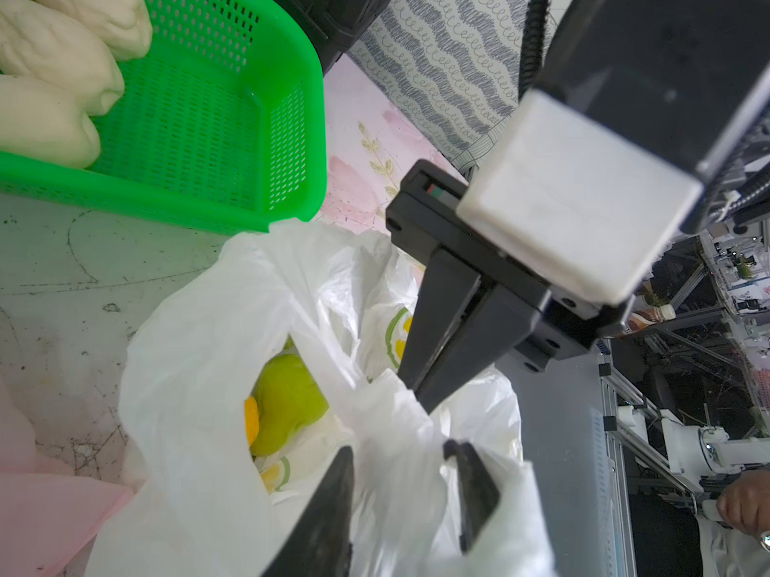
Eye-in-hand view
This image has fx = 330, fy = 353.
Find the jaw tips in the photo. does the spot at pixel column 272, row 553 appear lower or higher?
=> lower
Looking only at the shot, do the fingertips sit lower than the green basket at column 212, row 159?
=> yep
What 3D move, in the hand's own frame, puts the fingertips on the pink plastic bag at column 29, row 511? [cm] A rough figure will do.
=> left: 25 centimetres / down: 13 centimetres / forward: 6 centimetres
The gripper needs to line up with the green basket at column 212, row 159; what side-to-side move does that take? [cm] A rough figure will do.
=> left: 21 centimetres
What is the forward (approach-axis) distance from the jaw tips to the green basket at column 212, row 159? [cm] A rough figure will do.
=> roughly 31 centimetres
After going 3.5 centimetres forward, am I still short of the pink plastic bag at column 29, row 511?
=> yep
